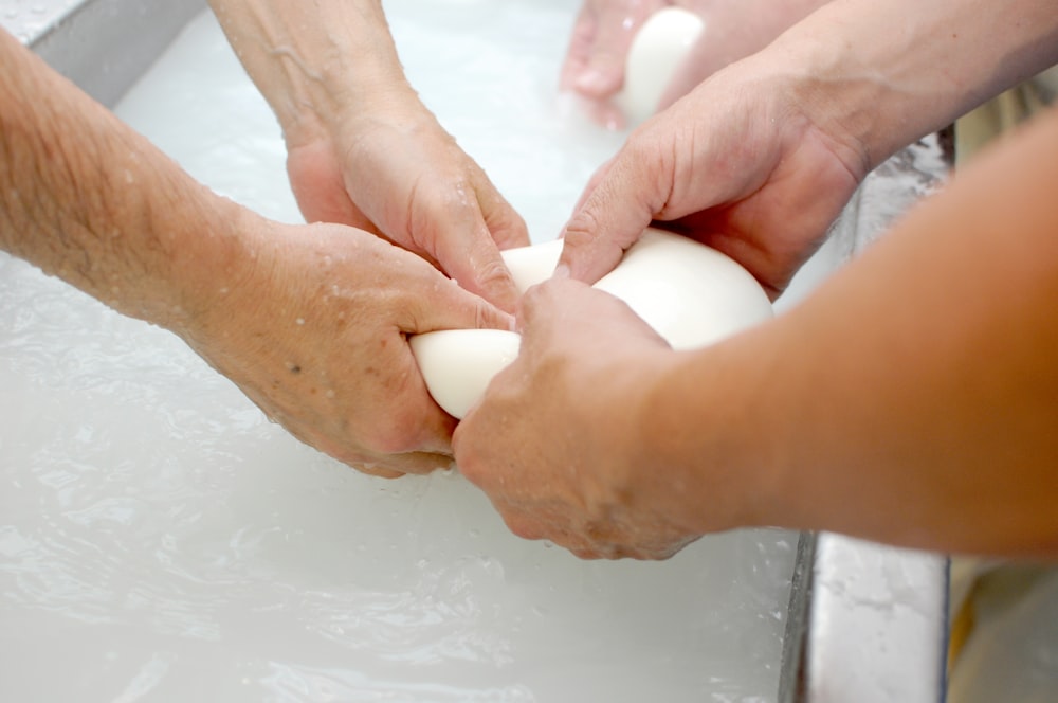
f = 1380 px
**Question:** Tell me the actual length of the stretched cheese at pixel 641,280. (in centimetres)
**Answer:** Roughly 17.0 cm at its longest.

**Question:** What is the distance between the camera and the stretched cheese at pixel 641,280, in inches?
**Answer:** The camera is 26.8 in from the stretched cheese at pixel 641,280.

